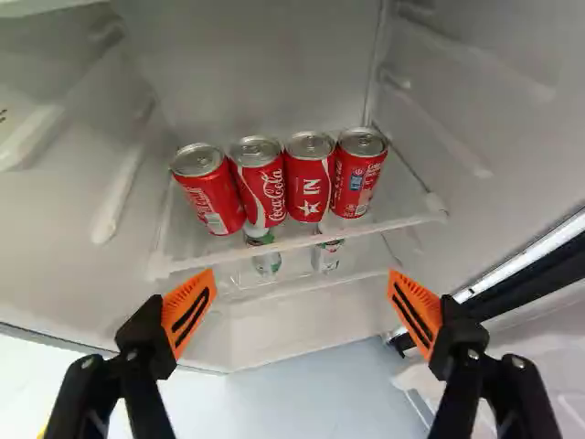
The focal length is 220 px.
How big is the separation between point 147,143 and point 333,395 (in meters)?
0.62

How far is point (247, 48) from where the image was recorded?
12.71 inches

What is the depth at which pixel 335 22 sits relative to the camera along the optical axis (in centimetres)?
32.4

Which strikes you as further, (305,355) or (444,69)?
(305,355)

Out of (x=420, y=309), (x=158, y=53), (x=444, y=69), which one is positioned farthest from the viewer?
(x=158, y=53)

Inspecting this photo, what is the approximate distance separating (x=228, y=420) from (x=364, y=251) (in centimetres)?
47.5

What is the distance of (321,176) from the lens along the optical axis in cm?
23.4

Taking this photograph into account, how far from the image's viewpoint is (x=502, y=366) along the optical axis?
0.10m

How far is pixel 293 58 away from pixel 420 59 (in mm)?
189

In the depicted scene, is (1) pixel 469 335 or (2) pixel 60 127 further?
(2) pixel 60 127

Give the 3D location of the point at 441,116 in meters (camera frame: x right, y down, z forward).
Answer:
(0.181, -0.149, 0.282)

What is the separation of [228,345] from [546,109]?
2.060ft

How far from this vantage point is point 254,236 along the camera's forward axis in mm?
317

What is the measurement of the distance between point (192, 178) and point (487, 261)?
347mm

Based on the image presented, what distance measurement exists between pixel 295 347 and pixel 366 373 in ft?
0.61

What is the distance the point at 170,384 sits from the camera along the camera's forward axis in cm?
50.9

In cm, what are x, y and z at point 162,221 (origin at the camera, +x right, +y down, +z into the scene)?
(-19.5, -1.1, 29.9)

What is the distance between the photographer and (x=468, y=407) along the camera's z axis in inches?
3.24

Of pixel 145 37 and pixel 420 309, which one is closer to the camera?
pixel 420 309

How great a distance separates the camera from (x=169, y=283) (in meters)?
0.29

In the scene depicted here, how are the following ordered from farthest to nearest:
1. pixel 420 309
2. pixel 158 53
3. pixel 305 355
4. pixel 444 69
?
pixel 305 355 > pixel 158 53 > pixel 444 69 > pixel 420 309

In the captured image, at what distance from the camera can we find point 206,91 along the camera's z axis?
1.156 ft

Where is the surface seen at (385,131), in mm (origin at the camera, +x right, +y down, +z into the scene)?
(156, -187, 411)
